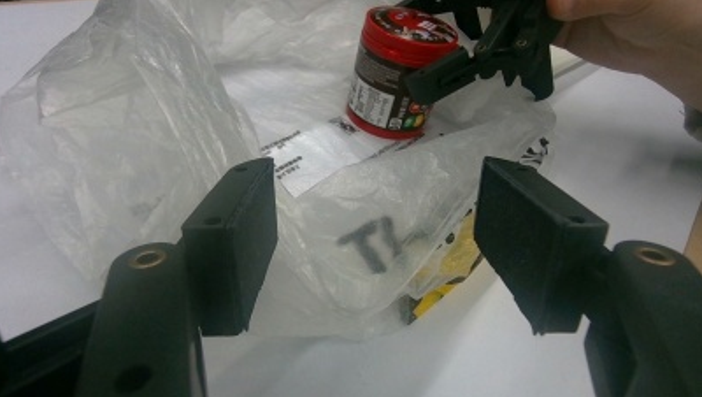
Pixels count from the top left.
| the jar @ 399,72 camera distance | 24.7 centimeters. |
| 3D dist pixel 444,197 to the jar @ 399,72 | 12.0 centimeters. |
| pixel 462,355 depth | 17.6 centimeters. |
| pixel 444,197 z distance from camera | 15.9 centimeters. |
| direct distance pixel 23,21–pixel 462,355 | 41.0 centimeters. |
| camera distance pixel 669,132 minus pixel 386,259 | 25.2 centimeters. |
| pixel 532,185 depth | 9.1 centimeters. |
| pixel 23,21/pixel 608,50 farther from lens | Pixel 23,21. |
